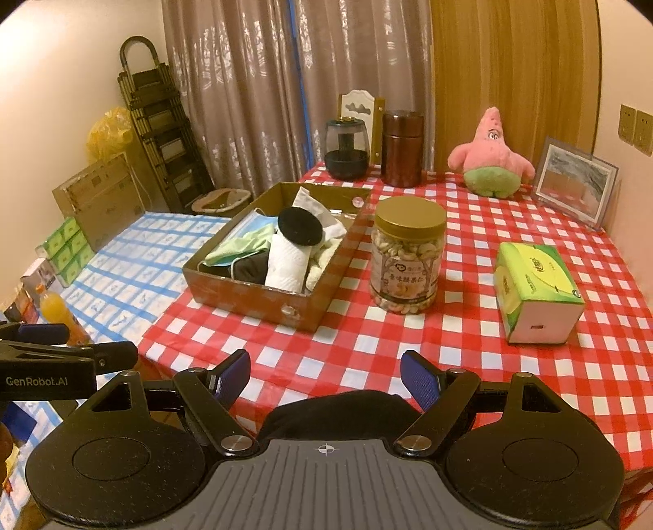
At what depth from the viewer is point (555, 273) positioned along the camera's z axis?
1.006 feet

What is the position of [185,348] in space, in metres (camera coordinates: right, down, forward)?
(-0.193, 0.093, 0.380)

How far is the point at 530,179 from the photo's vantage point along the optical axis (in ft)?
2.072

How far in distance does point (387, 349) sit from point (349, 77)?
5.244ft

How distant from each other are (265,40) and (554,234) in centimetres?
182.6

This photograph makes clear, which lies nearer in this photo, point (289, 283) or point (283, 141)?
point (289, 283)

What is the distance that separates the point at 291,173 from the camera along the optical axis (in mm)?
1958

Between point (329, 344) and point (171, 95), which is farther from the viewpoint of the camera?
point (171, 95)

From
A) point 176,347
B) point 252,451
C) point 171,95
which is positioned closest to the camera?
point 252,451

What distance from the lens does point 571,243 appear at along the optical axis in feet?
1.609

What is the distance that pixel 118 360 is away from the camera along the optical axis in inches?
6.06

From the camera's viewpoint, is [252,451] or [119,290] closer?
[252,451]

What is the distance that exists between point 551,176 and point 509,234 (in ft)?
0.870

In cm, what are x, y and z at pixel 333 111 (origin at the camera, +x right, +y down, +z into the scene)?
(4.8, -100.4, 160.6)

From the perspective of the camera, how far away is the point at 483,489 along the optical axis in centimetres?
4.0

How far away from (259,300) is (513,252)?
1.145 ft

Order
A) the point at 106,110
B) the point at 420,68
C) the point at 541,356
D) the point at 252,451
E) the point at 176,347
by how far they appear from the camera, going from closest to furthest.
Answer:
the point at 252,451 < the point at 541,356 < the point at 176,347 < the point at 420,68 < the point at 106,110

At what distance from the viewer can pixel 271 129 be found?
179.9 centimetres

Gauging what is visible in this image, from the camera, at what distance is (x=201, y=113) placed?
1894 millimetres

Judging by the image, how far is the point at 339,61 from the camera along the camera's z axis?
137.8cm

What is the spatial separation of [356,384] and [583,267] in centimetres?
49.3

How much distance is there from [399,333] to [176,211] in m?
2.128

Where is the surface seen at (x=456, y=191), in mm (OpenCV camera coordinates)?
(333, -229, 701)
